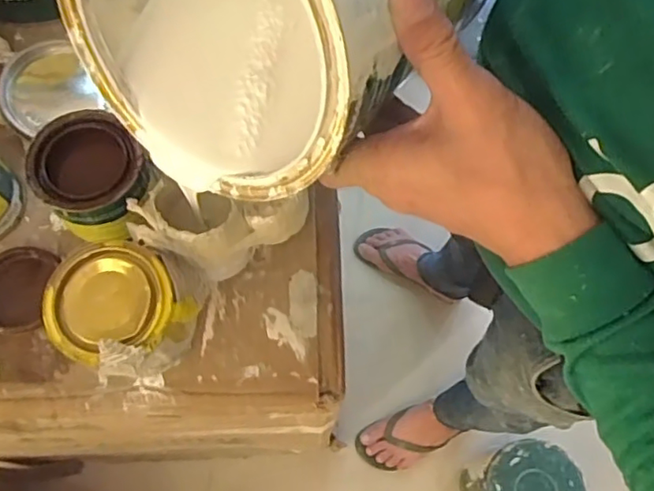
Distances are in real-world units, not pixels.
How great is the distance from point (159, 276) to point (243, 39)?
145 mm

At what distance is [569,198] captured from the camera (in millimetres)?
269

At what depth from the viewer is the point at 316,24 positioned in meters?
0.229

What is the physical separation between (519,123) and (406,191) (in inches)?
2.39

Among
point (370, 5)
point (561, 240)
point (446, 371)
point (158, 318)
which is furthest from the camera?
point (446, 371)

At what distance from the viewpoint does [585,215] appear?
0.877 ft

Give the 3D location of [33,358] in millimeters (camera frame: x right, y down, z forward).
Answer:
(-199, 77, 399)

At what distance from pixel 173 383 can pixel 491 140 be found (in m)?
0.268

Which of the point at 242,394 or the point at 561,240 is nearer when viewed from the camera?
the point at 561,240

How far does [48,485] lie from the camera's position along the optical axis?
1.131 meters

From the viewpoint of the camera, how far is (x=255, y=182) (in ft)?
1.005

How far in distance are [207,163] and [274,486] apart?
1.109 metres

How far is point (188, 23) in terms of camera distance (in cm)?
34.0

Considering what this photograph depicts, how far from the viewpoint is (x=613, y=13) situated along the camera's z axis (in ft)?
0.801

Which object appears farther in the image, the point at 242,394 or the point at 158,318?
the point at 242,394

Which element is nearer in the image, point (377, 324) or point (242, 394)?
point (242, 394)

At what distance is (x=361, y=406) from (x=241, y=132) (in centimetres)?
101.4

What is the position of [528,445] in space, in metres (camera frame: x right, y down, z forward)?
(0.351, 0.349, 1.027)

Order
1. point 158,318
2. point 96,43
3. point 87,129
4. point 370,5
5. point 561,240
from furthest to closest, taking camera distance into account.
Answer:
1. point 87,129
2. point 158,318
3. point 96,43
4. point 561,240
5. point 370,5

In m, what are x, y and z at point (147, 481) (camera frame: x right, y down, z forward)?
(-0.368, 0.484, 1.211)

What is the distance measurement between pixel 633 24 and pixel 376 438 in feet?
3.512

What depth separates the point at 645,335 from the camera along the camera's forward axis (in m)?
0.257

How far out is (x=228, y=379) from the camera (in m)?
0.407
